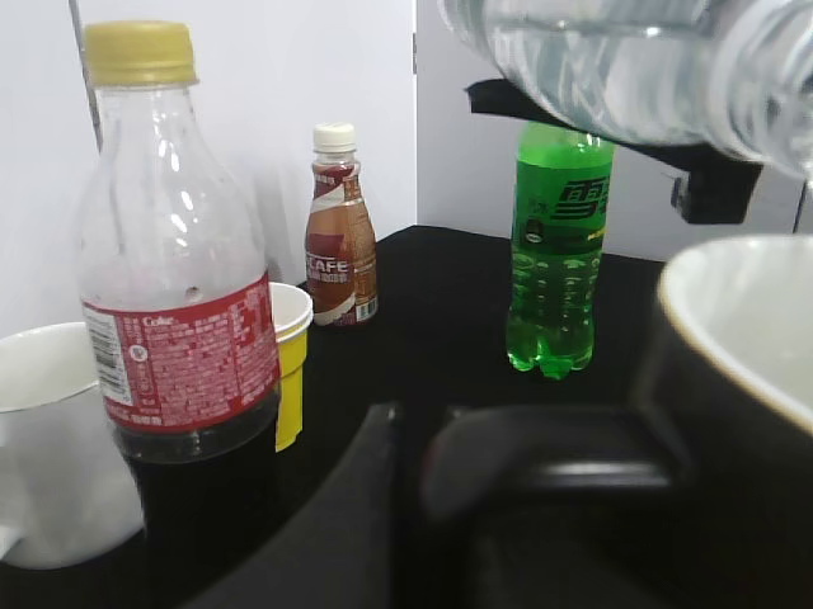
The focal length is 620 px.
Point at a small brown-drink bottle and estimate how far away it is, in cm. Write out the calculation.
Location: (341, 248)
Edges: (335, 124), (343, 325)
Apparent size = √((343 - 335)² + (325 - 124)²) = 201 px
Actual size ≈ 15.8 cm
Distance = focal length · actual size / apparent size = 620 · 15.8 / 201 = 48.7 cm
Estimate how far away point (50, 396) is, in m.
0.314
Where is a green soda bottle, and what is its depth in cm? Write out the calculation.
Location: (559, 254)
Edges: (510, 248), (600, 257)
Apparent size = √((600 - 510)² + (257 - 248)²) = 90 px
Actual size ≈ 5.5 cm
Distance = focal length · actual size / apparent size = 620 · 5.5 / 90 = 37.9 cm
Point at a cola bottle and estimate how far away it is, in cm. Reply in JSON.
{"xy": [179, 319], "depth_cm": 19.6}
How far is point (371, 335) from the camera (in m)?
0.496
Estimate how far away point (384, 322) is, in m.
0.518
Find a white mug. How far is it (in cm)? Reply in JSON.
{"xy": [51, 433], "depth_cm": 27.5}
